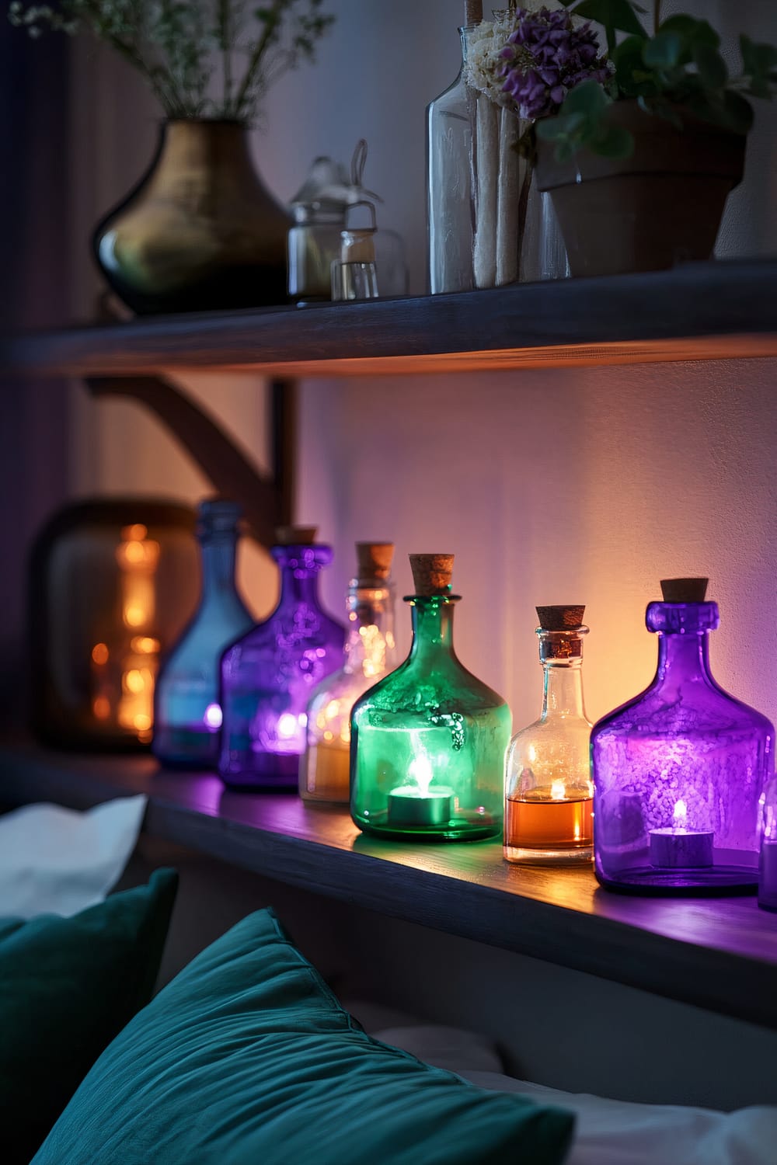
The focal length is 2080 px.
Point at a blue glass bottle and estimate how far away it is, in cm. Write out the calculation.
Pixel: (200, 650)
Edges: (179, 766), (228, 501)
Size in the image = sqrt((228 - 179)^2 + (766 - 501)^2) = 269 px
Physical size ≈ 20.7 cm
Depth = focal length * physical size / size in the image = 2080 * 20.7 / 269 = 160.1 cm
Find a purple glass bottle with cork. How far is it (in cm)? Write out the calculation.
Pixel: (277, 671)
Edges: (247, 787), (312, 529)
Size in the image = sqrt((312 - 247)^2 + (787 - 529)^2) = 266 px
Physical size ≈ 19.1 cm
Depth = focal length * physical size / size in the image = 2080 * 19.1 / 266 = 149.4 cm
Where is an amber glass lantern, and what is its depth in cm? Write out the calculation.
Pixel: (107, 617)
Edges: (77, 747), (137, 498)
Size in the image = sqrt((137 - 77)^2 + (747 - 498)^2) = 256 px
Physical size ≈ 21.0 cm
Depth = focal length * physical size / size in the image = 2080 * 21.0 / 256 = 170.6 cm
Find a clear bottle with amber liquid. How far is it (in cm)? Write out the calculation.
Pixel: (553, 755)
Edges: (544, 864), (565, 606)
Size in the image = sqrt((565 - 544)^2 + (864 - 606)^2) = 259 px
Physical size ≈ 15.7 cm
Depth = focal length * physical size / size in the image = 2080 * 15.7 / 259 = 126.1 cm
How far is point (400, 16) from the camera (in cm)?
153.1
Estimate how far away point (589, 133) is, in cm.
112.9
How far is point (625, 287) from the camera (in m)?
1.129
